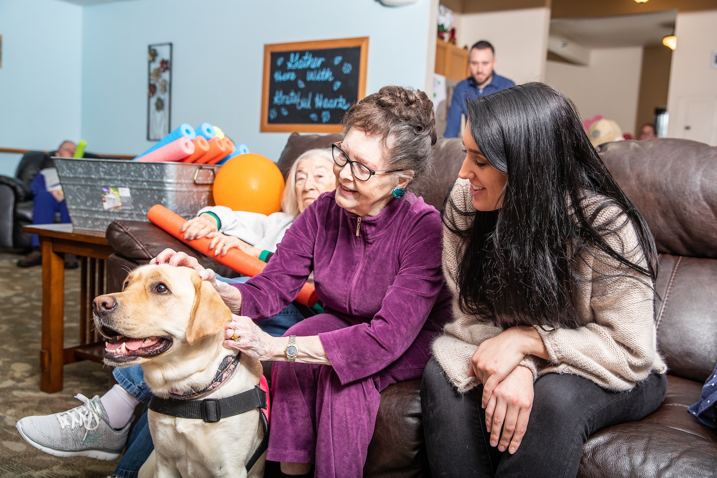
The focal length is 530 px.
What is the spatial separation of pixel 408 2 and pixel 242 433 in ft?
12.4

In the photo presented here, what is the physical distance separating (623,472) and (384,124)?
0.90 meters

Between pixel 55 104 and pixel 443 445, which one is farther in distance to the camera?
pixel 55 104

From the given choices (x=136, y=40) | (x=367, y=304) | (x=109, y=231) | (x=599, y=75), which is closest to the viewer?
(x=367, y=304)

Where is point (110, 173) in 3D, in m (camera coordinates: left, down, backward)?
(0.96, -0.25, -2.08)

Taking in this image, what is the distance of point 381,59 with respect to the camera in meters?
4.30

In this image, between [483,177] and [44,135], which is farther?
[44,135]

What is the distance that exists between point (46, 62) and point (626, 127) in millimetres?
9773

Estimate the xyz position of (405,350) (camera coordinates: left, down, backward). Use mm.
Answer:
(-112, 266, -1277)

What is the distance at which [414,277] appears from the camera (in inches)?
50.5

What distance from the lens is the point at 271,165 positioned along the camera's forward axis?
7.38 feet

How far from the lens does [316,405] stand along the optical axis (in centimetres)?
127

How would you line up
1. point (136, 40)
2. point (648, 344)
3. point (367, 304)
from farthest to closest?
point (136, 40) > point (367, 304) > point (648, 344)

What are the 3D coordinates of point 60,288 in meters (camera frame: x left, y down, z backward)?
(1.25, 0.21, -2.24)

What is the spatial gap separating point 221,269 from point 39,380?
1.08 metres

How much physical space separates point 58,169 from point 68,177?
0.26ft

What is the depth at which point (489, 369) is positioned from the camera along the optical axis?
43.5 inches

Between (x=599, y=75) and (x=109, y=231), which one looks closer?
(x=109, y=231)

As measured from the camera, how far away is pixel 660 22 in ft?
25.9

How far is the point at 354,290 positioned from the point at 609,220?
24.0 inches

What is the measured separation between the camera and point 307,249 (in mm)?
1466

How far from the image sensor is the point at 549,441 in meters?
1.06

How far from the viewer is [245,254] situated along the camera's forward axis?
1.79m
